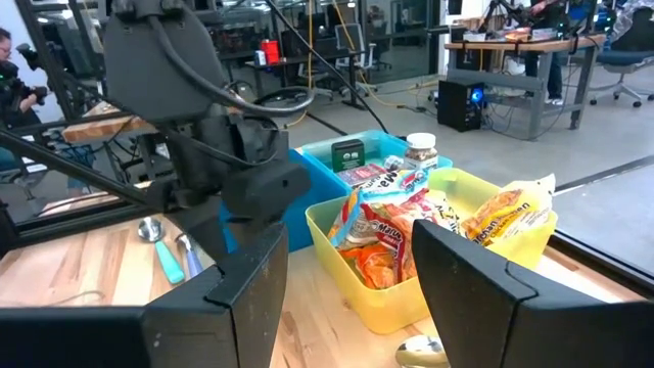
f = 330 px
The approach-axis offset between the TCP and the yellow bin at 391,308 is 15.7 centimetres.
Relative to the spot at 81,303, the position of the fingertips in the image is higher.
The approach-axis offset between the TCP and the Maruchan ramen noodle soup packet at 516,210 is 22.5 centimetres.
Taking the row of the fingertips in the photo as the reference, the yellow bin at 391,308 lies below it.
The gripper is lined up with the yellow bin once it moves 5.3 centimetres right and 16.7 centimetres down.
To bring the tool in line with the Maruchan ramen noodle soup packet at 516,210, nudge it right.
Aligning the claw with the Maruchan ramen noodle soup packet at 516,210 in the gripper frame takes 19.4 centimetres right and 9.7 centimetres down.
